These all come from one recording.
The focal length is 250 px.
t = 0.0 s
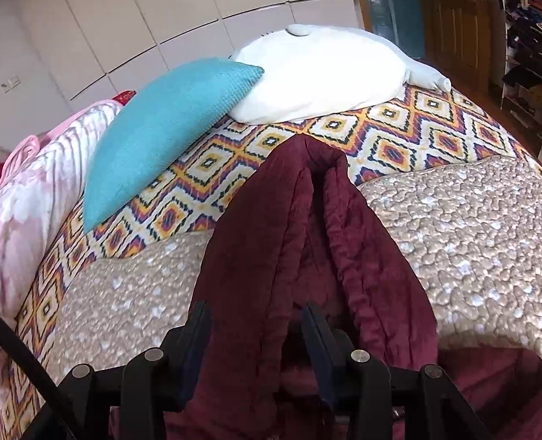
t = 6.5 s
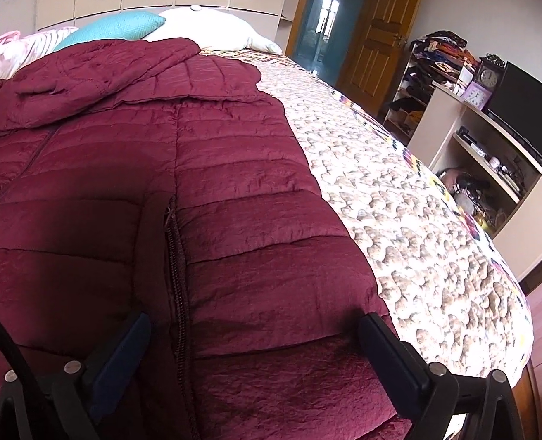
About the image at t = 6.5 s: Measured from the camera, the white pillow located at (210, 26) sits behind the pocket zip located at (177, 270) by 0.58 meters.
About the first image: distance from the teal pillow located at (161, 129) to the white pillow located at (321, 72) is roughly 0.30 meters
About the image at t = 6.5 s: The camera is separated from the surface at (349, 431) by 0.07 meters.
